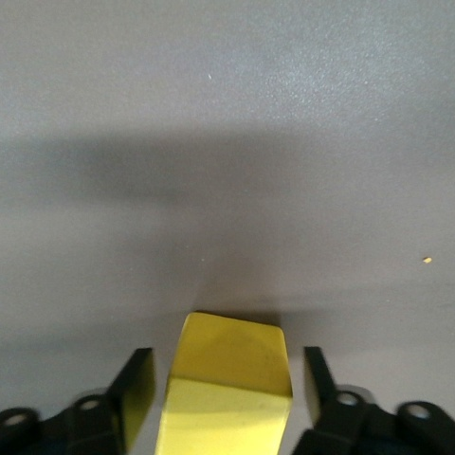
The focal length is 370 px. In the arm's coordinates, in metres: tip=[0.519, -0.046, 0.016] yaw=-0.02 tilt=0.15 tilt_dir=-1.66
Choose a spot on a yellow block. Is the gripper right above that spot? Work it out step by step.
Yellow block: at (229, 389)
Going straight down, the gripper lands at: (228, 362)
Offset right in the picture: about 0.003 m
Offset up in the picture: about 0.007 m (measured parallel to the ground, though from here the point appears below the landing spot)
Picture right, in the arm's axes = (cos(yaw), sin(yaw)) = (cos(-0.02), sin(-0.02)) = (1.000, -0.020)
Picture up, in the arm's axes = (-sin(yaw), cos(yaw)) = (0.020, 1.000)
Move = offset right * picture right + offset up * picture up = 0.003 * (1.000, -0.020) + 0.007 * (0.020, 1.000) = (0.003, 0.007) m
Target = tip + move = (0.519, -0.046) + (0.003, 0.007) = (0.522, -0.039) m
Length of the move = sqrt(0.003^2 + 0.007^2) = 0.008 m
Lined up (within 0.02 m)? 0.008 < 0.02, so yes
